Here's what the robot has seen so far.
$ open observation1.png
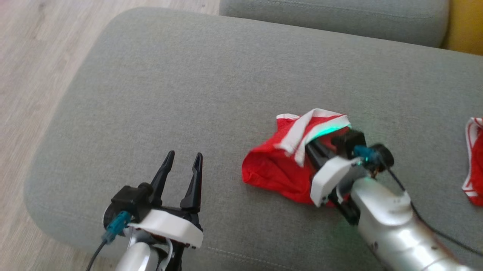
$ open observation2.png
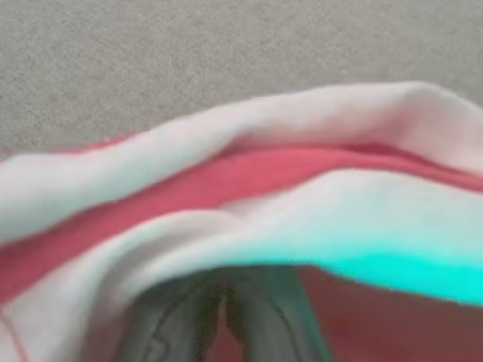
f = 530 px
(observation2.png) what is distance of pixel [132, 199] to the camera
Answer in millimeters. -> Roughly 88 millimeters.
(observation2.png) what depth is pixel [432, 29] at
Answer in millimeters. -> Roughly 237 millimeters.
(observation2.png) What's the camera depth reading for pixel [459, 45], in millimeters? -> Roughly 227 millimeters.
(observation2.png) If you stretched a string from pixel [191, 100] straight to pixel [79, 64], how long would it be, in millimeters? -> Roughly 62 millimeters.
